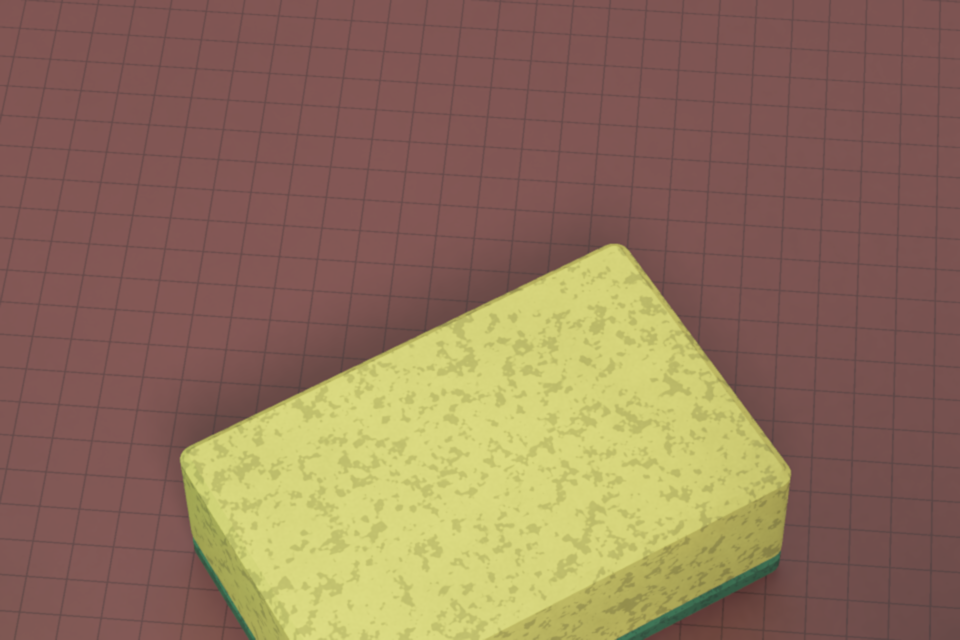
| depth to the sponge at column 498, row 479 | 71.4 cm |
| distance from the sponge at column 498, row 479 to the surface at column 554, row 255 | 9.6 cm |
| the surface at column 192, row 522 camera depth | 73.6 cm |
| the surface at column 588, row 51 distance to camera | 82.9 cm |
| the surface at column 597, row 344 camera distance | 73.3 cm |
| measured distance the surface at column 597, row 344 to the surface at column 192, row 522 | 9.7 cm |
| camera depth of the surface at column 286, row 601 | 69.7 cm |
